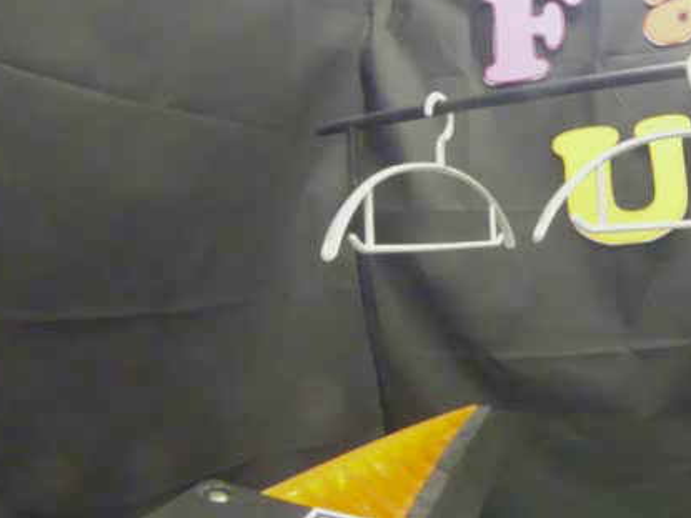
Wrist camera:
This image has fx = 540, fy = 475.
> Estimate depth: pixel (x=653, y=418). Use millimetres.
948 millimetres
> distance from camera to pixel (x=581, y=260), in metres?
1.039 metres
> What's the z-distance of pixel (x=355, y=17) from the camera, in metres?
1.452 metres
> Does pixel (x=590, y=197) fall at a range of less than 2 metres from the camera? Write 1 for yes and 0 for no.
1
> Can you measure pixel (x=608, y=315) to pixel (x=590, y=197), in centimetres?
29.1 centimetres
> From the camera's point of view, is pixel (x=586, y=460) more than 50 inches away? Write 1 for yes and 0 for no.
0
